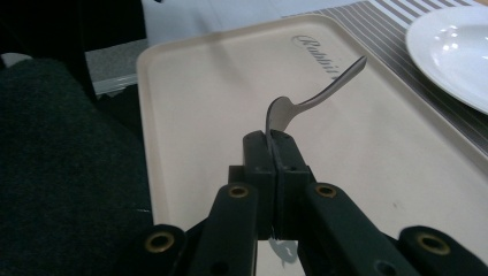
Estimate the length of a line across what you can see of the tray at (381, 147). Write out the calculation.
Actual span ≈ 30.4 cm
Edge pixels: (141, 110), (474, 146)
Span in pixels = √((474 - 141)² + (146 - 110)²) = 335 px
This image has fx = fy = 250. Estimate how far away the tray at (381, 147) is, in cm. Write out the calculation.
Depth = focal length · actual span / span in pixels = 250 · 30.4 / 335 = 22.7 cm
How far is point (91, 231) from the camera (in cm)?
17.9
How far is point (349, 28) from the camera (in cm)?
34.7
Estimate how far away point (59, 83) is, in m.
0.237
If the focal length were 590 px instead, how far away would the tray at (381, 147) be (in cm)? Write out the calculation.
Depth = focal length · actual span / span in pixels = 590 · 30.4 / 335 = 53.5 cm
